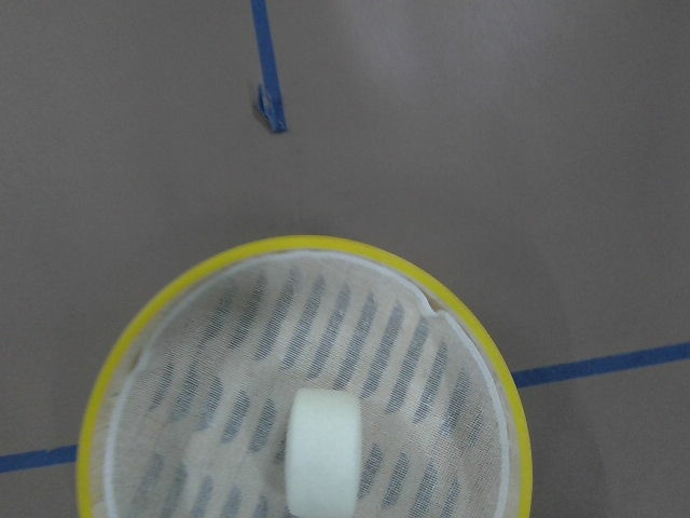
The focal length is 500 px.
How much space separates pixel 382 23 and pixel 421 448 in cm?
26.9

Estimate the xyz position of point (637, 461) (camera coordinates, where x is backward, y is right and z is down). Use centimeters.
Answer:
(-29.8, 17.5, 12.0)

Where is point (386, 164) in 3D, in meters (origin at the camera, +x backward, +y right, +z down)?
(-0.324, 0.027, -0.062)

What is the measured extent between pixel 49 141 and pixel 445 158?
25.7 centimetres

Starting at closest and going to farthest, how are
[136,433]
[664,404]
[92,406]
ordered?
1. [92,406]
2. [136,433]
3. [664,404]

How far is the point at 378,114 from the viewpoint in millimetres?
327

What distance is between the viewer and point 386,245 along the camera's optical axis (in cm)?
31.6

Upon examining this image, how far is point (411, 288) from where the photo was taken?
272mm

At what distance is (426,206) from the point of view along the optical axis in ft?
1.051

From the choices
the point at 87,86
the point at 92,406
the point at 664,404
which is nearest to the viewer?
the point at 92,406

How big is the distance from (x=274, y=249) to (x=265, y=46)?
0.157 meters

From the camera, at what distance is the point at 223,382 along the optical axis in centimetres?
27.8

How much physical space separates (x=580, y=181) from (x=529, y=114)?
54mm

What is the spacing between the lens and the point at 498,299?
12.26 inches

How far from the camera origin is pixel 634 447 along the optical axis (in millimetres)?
299

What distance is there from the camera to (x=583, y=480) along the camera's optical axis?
0.971ft

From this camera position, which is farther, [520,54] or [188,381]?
[520,54]

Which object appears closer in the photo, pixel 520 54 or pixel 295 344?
pixel 295 344

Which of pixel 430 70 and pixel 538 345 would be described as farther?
pixel 430 70

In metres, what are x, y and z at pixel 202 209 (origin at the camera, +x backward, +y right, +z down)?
(-0.318, -0.091, -0.033)

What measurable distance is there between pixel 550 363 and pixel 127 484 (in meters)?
0.249

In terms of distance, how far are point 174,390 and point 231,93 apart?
0.621ft

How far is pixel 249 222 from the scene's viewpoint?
12.51 inches
